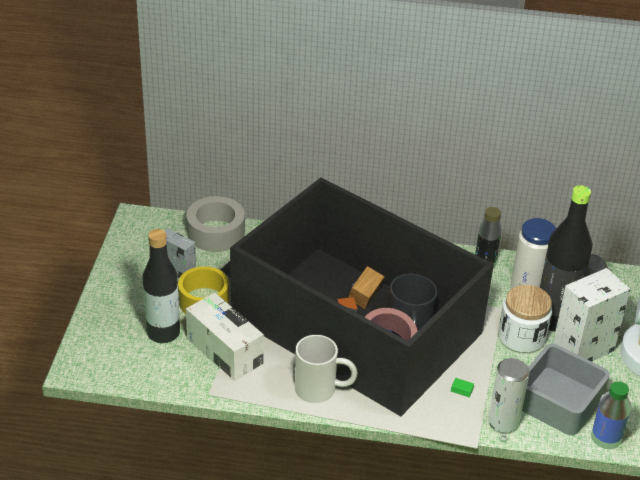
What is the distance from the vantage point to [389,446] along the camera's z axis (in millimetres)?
3225

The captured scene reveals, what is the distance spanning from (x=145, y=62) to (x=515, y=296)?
3.062 ft

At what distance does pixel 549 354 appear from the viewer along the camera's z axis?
2.245 metres

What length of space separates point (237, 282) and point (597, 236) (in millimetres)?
909

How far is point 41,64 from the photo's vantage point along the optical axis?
448.0 cm

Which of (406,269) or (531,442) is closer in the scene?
(531,442)

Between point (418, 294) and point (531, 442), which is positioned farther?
point (418, 294)

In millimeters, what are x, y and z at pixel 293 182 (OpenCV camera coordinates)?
(-58, -126, 2801)

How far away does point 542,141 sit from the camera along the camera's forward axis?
263.5 cm

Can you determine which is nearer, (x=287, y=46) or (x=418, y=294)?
(x=418, y=294)

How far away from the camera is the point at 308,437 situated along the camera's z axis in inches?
127.50

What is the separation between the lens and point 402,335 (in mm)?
2241

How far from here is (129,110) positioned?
4288 mm

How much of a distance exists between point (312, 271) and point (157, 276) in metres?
0.363

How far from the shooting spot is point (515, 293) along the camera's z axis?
2.276 metres

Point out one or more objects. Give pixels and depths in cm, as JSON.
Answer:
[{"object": "block", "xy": [462, 387], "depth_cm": 220.7}]

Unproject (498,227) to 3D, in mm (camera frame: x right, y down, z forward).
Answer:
(336, -24, 2403)

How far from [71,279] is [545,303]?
5.843 feet
